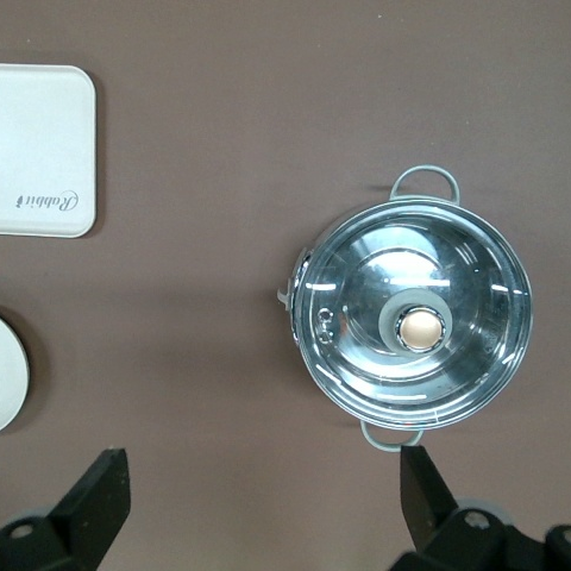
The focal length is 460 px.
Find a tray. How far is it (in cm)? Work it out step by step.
Pixel: (2, 131)
Edge pixels: (0, 234), (6, 65)
Apparent span = sqrt((6 - 0)^2 + (234 - 65)^2) = 169 px
Real span: about 22.2 cm
Depth = focal length * real span / apparent span = 460 * 22.2 / 169 = 60.4 cm
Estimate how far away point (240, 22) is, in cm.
57.5
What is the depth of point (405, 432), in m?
0.614
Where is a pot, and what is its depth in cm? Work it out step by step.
Pixel: (407, 300)
Edge pixels: (320, 386), (504, 238)
Apparent span = sqrt((504 - 320)^2 + (386 - 238)^2) = 236 px
Real span: about 24.4 cm
Depth = focal length * real span / apparent span = 460 * 24.4 / 236 = 47.6 cm
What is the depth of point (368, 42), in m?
0.568
